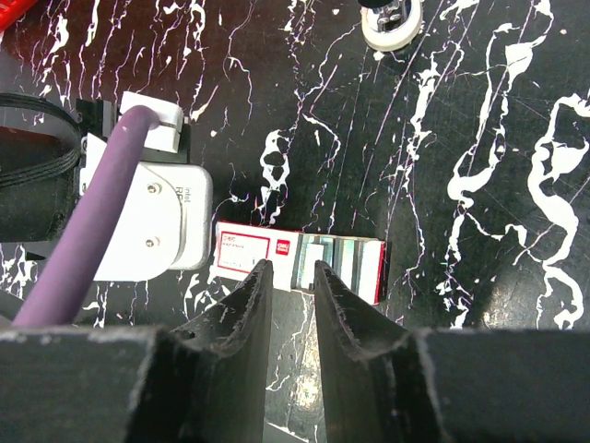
To line up with the red-and-white staple box near x=250, y=254, the gripper must shift left.
The forward offset of the red-and-white staple box near x=250, y=254 from the gripper's fingertips along the gripper's axis is 6.5 cm.
